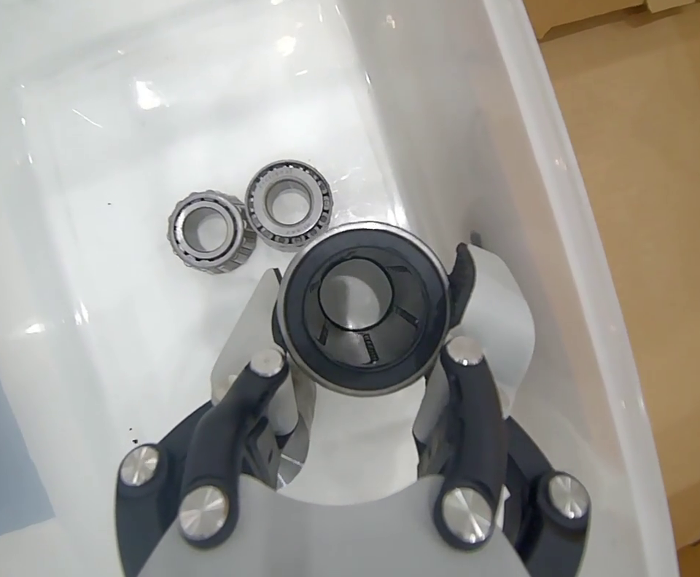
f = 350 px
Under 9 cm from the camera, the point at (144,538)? yes
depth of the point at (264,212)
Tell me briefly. About 15.6 cm.
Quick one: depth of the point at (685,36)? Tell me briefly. 16.1 cm or so.
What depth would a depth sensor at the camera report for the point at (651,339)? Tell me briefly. Looks like 17.1 cm.
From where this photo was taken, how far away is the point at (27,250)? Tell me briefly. About 16.5 cm.
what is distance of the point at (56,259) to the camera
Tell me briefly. Looks like 16.7 cm.
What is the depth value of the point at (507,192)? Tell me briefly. About 9.8 cm from the camera.
